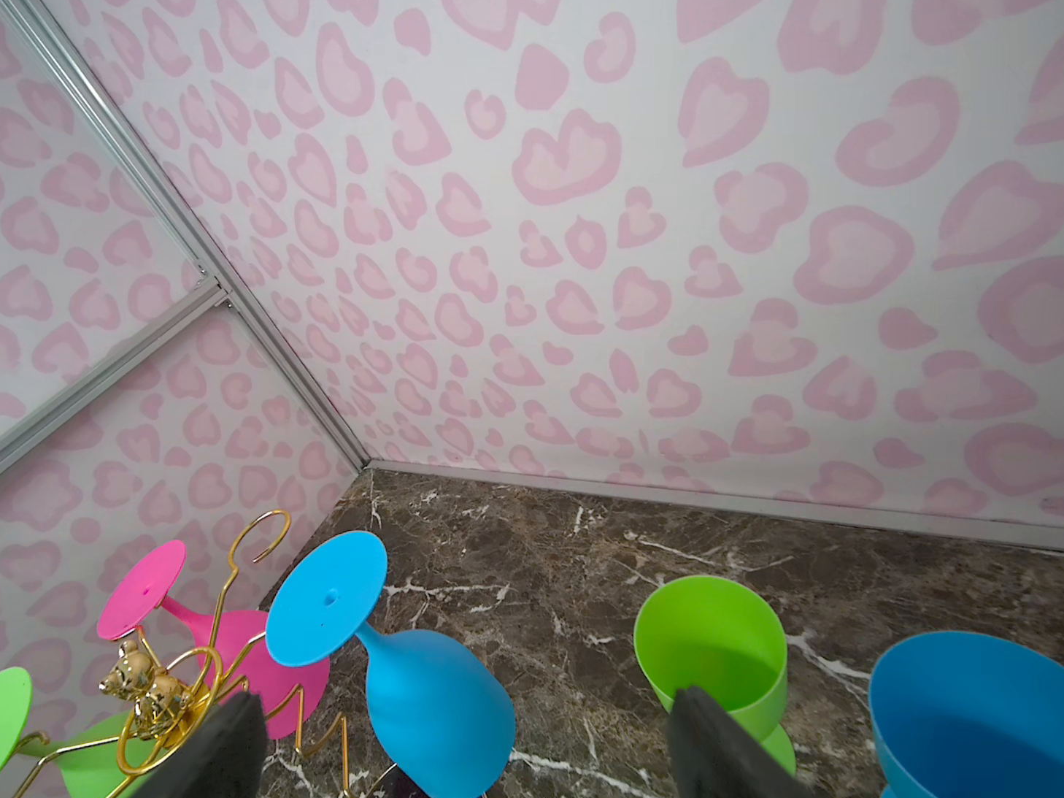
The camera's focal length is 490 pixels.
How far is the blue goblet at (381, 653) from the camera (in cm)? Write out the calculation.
Physical size ≈ 17.9 cm
Edges: (295, 567), (500, 773)
Size in pixels = sqrt((500 - 295)^2 + (773 - 567)^2) = 291 px
Depth = focal length * physical size / size in pixels = 490 * 17.9 / 291 = 30.1 cm
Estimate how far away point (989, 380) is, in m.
0.36
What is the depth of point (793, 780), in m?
0.07
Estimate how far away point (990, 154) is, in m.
0.29
